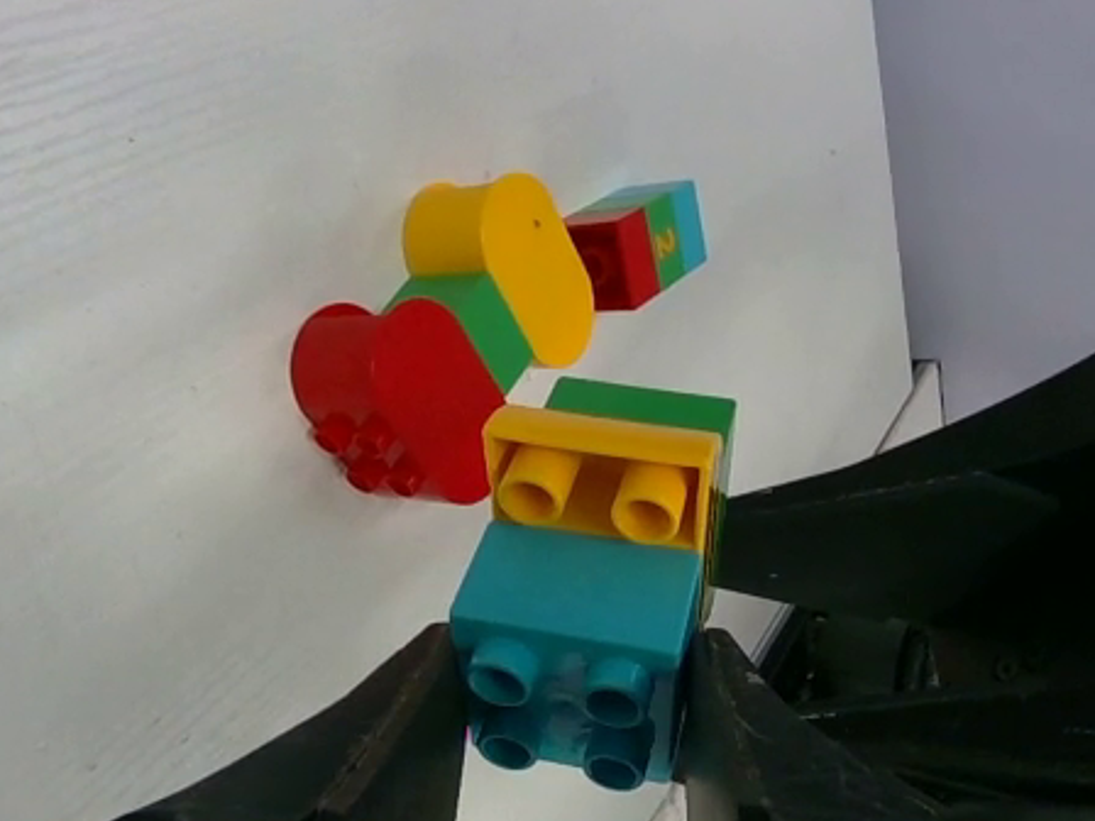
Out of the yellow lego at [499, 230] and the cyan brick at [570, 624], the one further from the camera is the yellow lego.
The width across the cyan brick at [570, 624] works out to 31 millimetres.
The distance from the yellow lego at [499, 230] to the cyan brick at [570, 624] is 176 millimetres.
